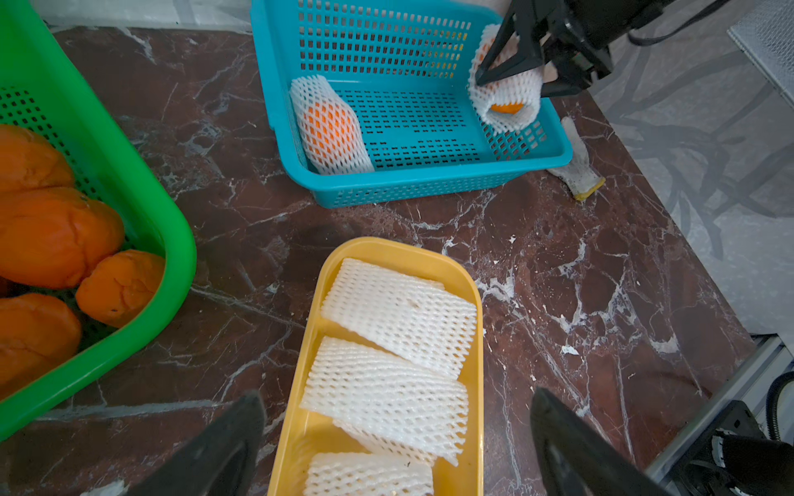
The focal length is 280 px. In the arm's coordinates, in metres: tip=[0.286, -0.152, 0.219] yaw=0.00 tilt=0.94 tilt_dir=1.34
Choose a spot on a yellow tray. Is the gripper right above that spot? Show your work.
Yellow tray: at (309, 344)
Going straight down, the gripper lands at: (340, 392)
Offset right in the picture ≈ -0.028 m
Offset up in the picture ≈ 0.033 m
Picture right, in the arm's axes = (cos(yaw), sin(yaw)) = (cos(0.00), sin(0.00)) = (1.000, 0.000)
Picture up, in the arm's axes = (-sin(yaw), cos(yaw)) = (0.000, 1.000)
Move = offset right * picture right + offset up * picture up = -0.028 * (1.000, 0.000) + 0.033 * (0.000, 1.000) = (-0.028, 0.033) m
Target = tip + move = (0.286, -0.152) + (-0.028, 0.033) = (0.258, -0.119) m
Distance to move = sqrt((-0.028)^2 + 0.033^2) = 0.043 m
Lined up (within 0.02 m)? 0.043 >= 0.02, so no
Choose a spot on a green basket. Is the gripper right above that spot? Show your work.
Green basket: at (129, 171)
Going straight down, the gripper lands at: (340, 392)
Offset right in the picture ≈ -0.166 m
Offset up in the picture ≈ 0.136 m
Picture right, in the arm's axes = (cos(yaw), sin(yaw)) = (cos(0.00), sin(0.00)) = (1.000, 0.000)
Picture up, in the arm's axes = (-sin(yaw), cos(yaw)) = (0.000, 1.000)
Move = offset right * picture right + offset up * picture up = -0.166 * (1.000, 0.000) + 0.136 * (0.000, 1.000) = (-0.166, 0.136) m
Target = tip + move = (0.286, -0.152) + (-0.166, 0.136) = (0.120, -0.016) m
Distance to move = sqrt((-0.166)^2 + 0.136^2) = 0.215 m
Lined up (within 0.02 m)? 0.215 >= 0.02, so no
